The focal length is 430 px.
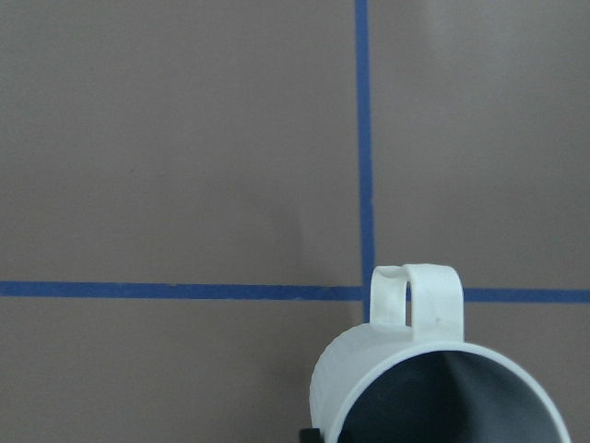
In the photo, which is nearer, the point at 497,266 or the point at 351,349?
the point at 351,349

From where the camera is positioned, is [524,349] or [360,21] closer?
[524,349]

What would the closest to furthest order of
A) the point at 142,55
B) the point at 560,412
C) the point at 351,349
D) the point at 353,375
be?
1. the point at 353,375
2. the point at 351,349
3. the point at 560,412
4. the point at 142,55

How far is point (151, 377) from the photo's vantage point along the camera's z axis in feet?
0.88

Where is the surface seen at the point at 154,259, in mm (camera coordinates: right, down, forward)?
(-91, 23, 277)

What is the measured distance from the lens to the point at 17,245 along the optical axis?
0.28 m

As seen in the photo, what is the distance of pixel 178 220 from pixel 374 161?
0.14 meters

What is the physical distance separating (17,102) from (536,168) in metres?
0.35

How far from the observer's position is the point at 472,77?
292mm

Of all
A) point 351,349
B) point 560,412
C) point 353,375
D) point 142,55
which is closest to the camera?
point 353,375

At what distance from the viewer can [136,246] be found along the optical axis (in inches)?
10.93

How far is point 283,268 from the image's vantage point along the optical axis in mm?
276

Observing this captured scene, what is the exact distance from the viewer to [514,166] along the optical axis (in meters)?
0.28

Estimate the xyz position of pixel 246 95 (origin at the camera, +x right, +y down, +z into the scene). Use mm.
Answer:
(-33, -87, 290)

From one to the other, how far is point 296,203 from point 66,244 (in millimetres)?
151

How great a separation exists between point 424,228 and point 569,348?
0.12m

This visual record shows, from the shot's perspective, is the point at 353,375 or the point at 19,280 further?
the point at 19,280

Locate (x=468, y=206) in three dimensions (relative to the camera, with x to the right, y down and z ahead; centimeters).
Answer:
(11.3, -1.2, 28.1)

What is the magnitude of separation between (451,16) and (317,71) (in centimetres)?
10.2

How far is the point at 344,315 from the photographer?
0.891 feet

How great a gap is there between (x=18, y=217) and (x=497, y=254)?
12.30 inches

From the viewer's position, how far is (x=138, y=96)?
0.29 m

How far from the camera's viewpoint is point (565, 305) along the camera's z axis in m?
0.27
